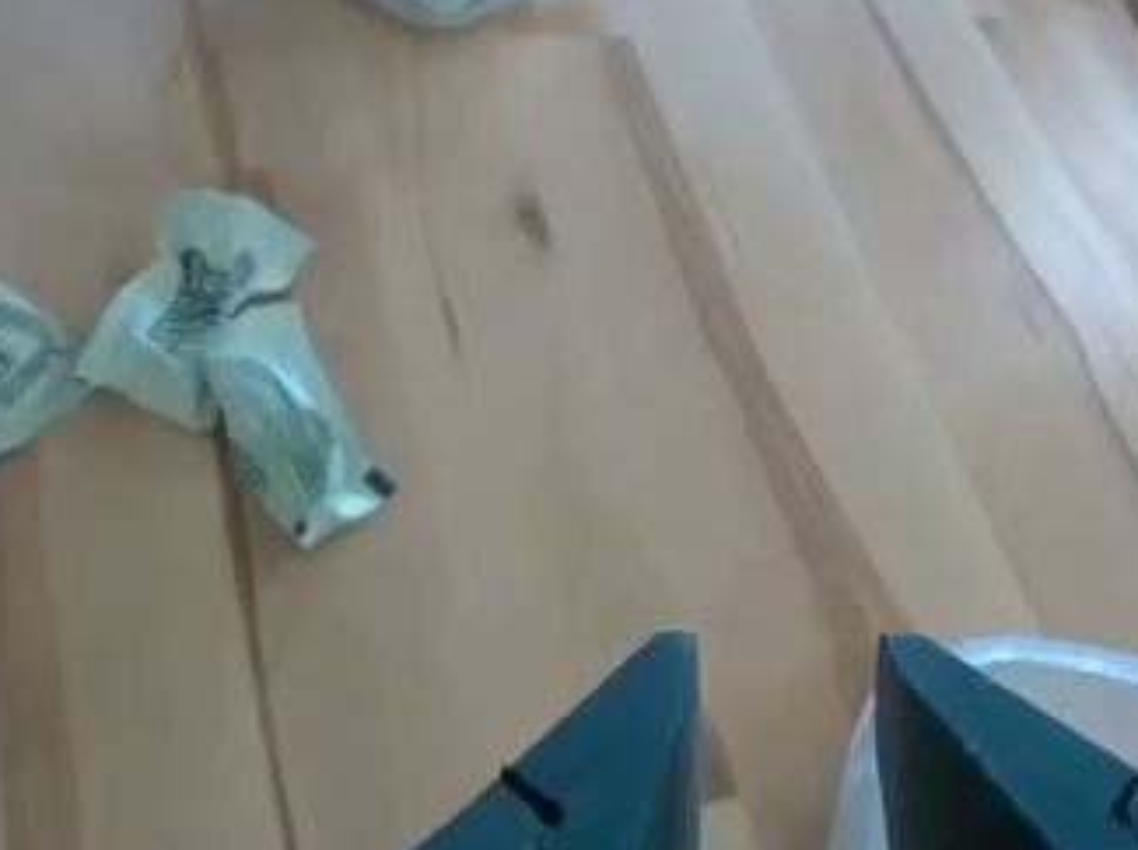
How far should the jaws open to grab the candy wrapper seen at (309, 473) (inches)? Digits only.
1.0
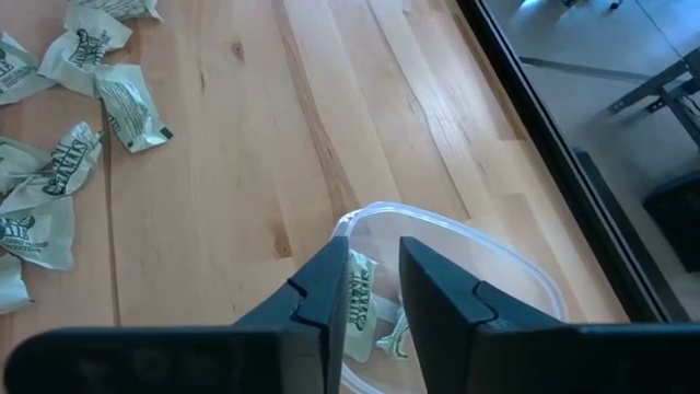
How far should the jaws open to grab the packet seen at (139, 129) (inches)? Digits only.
1.0
